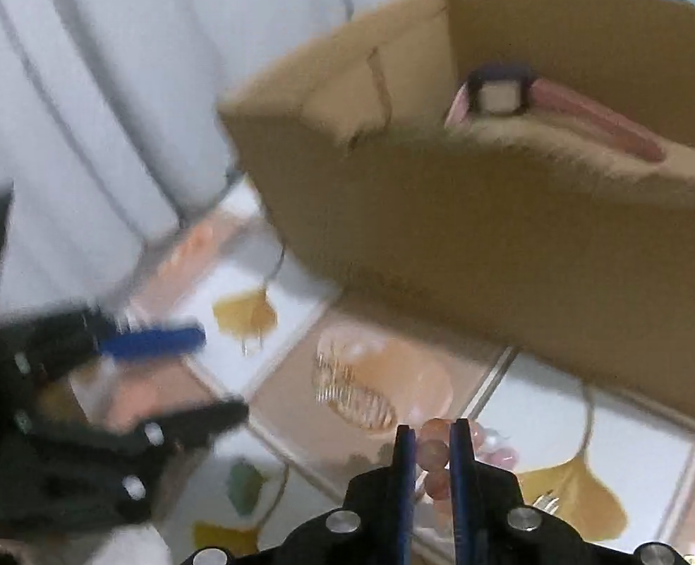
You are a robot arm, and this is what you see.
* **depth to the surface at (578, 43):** 9 inches
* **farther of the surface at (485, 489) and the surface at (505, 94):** The surface at (505, 94)
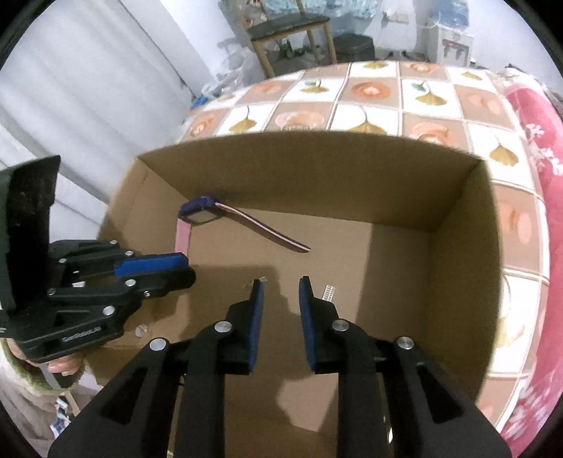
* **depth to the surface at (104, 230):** 6 inches
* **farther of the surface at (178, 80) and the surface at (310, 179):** The surface at (178, 80)
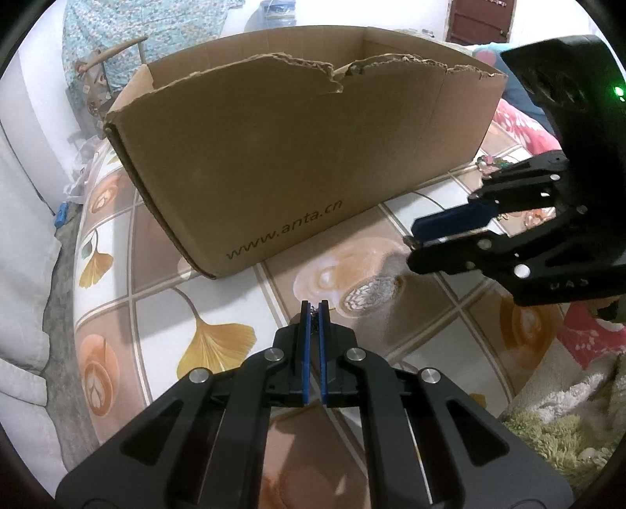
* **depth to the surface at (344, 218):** 6 inches
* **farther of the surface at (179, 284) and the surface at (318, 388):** The surface at (179, 284)
